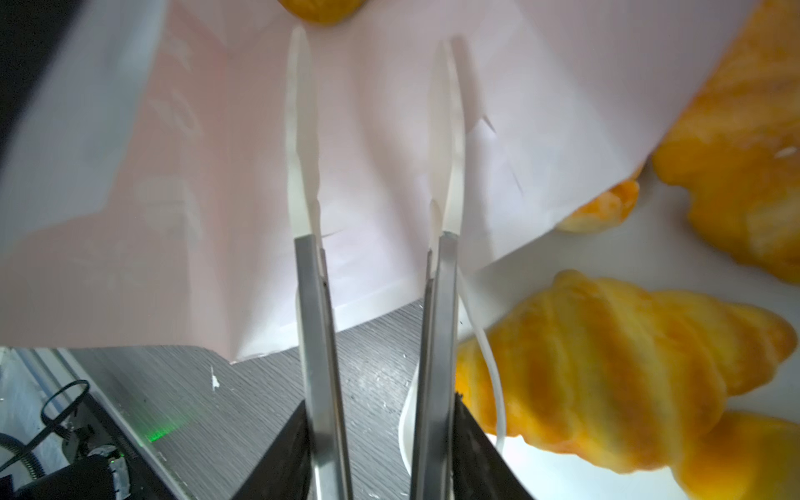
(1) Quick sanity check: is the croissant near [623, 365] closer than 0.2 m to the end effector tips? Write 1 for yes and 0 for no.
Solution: 1
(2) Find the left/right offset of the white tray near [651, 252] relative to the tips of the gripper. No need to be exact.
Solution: Right 14 cm
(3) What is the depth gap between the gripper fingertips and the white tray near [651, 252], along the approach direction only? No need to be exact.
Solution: 6 cm
